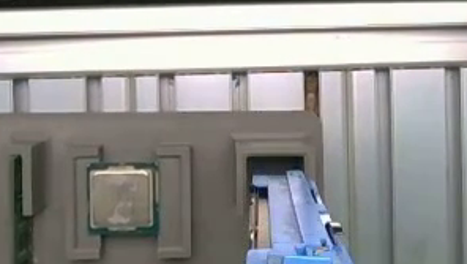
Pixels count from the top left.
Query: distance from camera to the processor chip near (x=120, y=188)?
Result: About 12.7 inches.
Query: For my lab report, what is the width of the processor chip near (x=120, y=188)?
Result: About 1.3 inches.
